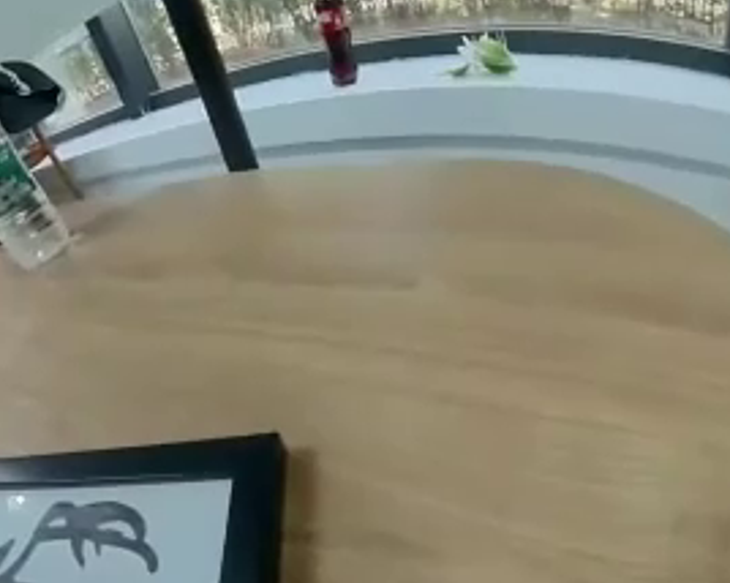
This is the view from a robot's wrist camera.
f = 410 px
[request] Which object has the greater depth, the spot at (14, 320) or the spot at (181, 546)? Reply in plain English.
[reply] The spot at (14, 320), by depth.
[request] what is distance of the spot at (72, 123) to the camera
Reply in plain English.
[reply] Somewhere near 56.0 inches.
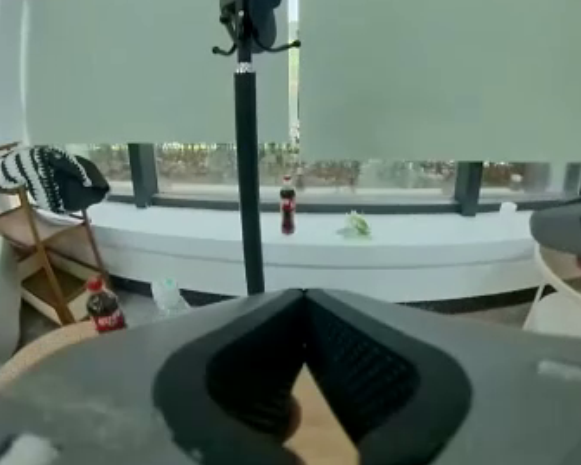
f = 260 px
[request] Which object has the greater depth, the spot at (178, 94) or the spot at (158, 187)? Reply in plain English.
[reply] The spot at (158, 187), by depth.
[request] what is distance of the spot at (85, 196) to the camera
Reply in plain English.
[reply] Somewhere near 33.5 inches.
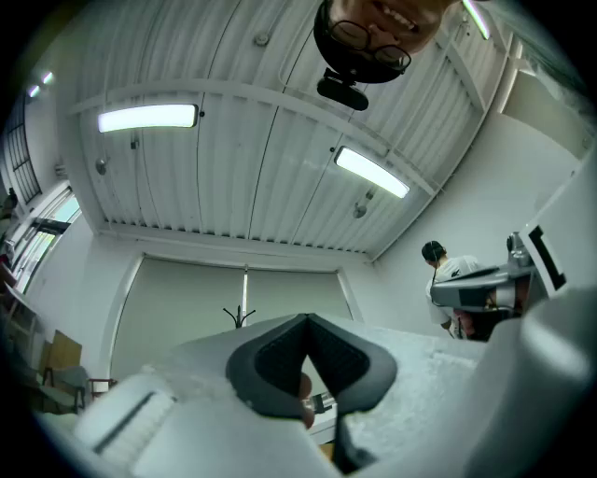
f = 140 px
[request] Which object has the greater depth, the spot at (322, 218) or the spot at (382, 169)? Reply in plain English.
[reply] The spot at (322, 218), by depth.
[request] what is distance of the spot at (378, 323) to the camera
Reply in plain English.
[reply] Somewhere near 76.7 inches.
